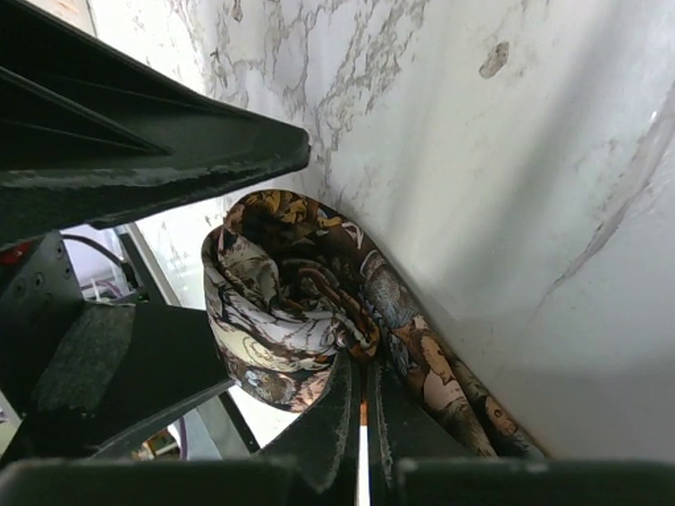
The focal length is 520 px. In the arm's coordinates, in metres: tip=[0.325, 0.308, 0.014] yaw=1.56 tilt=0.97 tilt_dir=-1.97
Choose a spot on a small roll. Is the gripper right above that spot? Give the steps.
Small roll: at (282, 305)
Spot straight below the gripper: (388, 355)
Error right in the picture ≈ -0.013 m
Error up in the picture ≈ 0.021 m
Picture right, in the arm's axes = (cos(yaw), sin(yaw)) = (cos(1.56), sin(1.56)) = (0.011, 1.000)
Picture up, in the arm's axes = (-sin(yaw), cos(yaw)) = (-1.000, 0.011)
Move = error right × picture right + error up × picture up = -0.013 × (0.011, 1.000) + 0.021 × (-1.000, 0.011) = (-0.021, -0.013) m
Target = tip + move = (0.325, 0.308) + (-0.021, -0.013) = (0.304, 0.295) m
Length of the move = √((-0.021)² + (-0.013)²) = 0.025 m
Lined up (within 0.02 m)? 0.025 ≥ 0.02, so no
